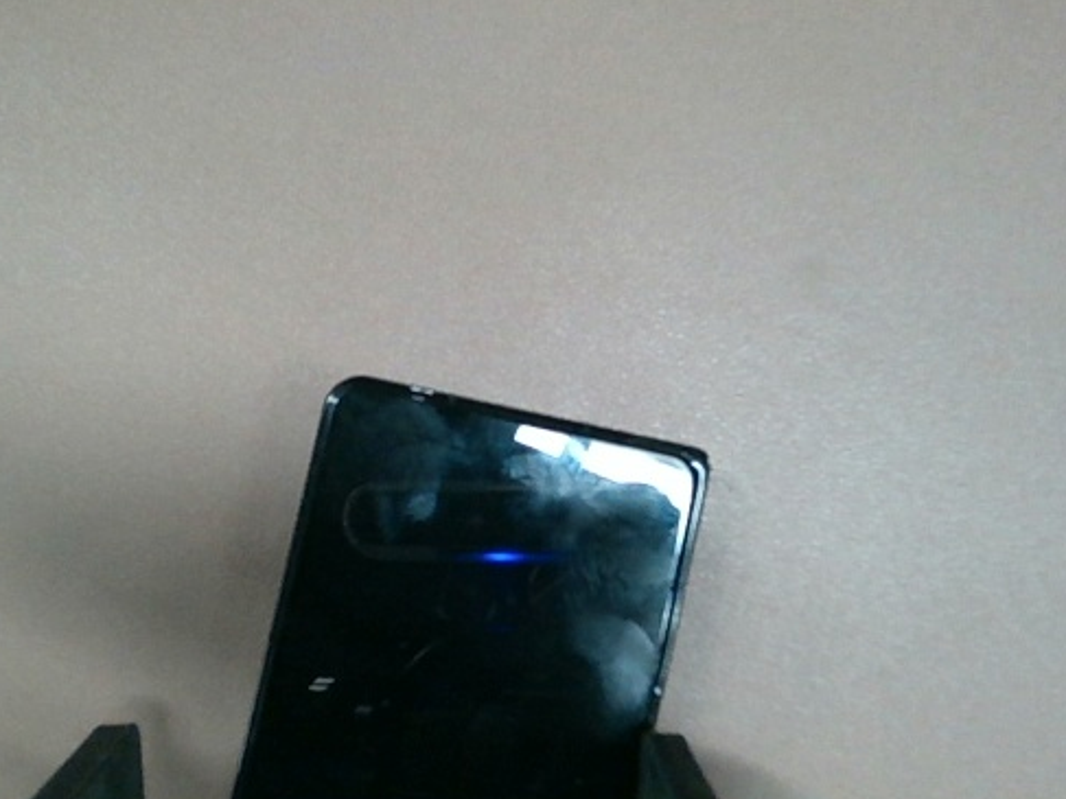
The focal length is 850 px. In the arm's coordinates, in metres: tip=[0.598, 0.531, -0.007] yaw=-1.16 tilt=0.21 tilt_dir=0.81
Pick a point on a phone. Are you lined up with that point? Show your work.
Phone: at (460, 688)
Going straight down, the gripper lands at: (398, 749)
Offset right in the picture ~ 0.014 m
Offset up in the picture ~ 0.015 m
Picture right, in the arm's axes = (cos(yaw), sin(yaw)) = (cos(-1.16), sin(-1.16)) = (0.399, -0.917)
Picture up, in the arm's axes = (-sin(yaw), cos(yaw)) = (0.917, 0.399)
Move = offset right * picture right + offset up * picture up = 0.014 * (0.399, -0.917) + 0.015 * (0.917, 0.399) = (0.019, -0.007) m
Target = tip + move = (0.598, 0.531) + (0.019, -0.007) = (0.617, 0.524) m
Distance to move = sqrt(0.019**2 + (-0.007)**2) = 0.02025 m
Lined up (within 0.02 m)? 0.02025 >= 0.02, so no
